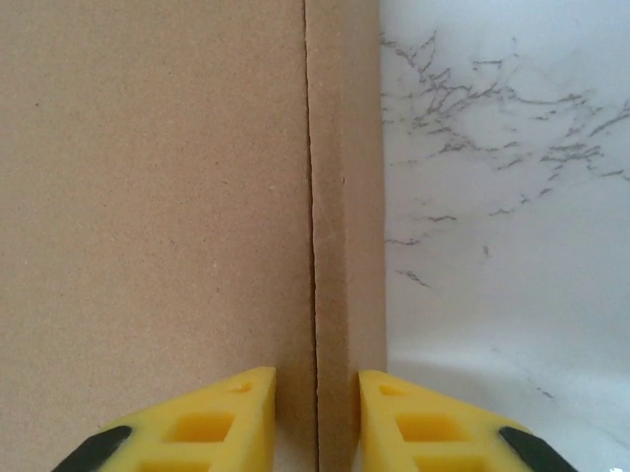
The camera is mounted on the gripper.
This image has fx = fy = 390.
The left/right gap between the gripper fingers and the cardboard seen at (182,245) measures 0.041 m left.
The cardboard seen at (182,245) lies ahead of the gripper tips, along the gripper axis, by 0.037 m.
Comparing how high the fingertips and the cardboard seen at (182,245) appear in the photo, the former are lower.
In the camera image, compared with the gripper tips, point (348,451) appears lower.
